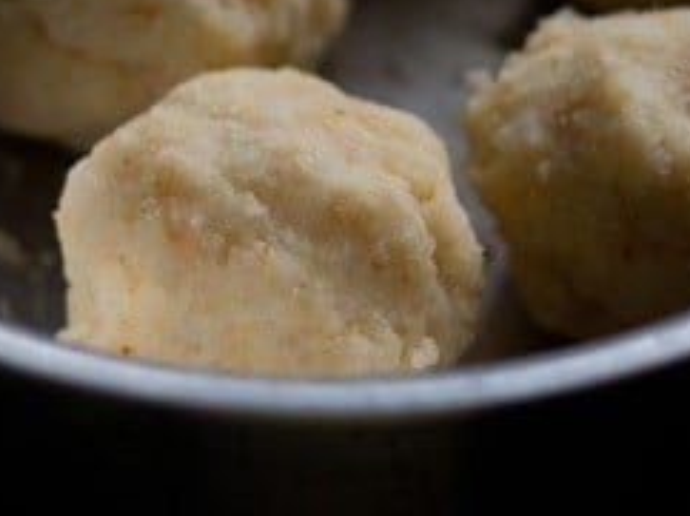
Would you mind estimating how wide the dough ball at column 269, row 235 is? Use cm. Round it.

To fit around the dough ball at column 269, row 235, the fingers should spread 5cm.

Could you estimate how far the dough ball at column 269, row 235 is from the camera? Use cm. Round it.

Measured from the camera, the dough ball at column 269, row 235 is 37cm away.

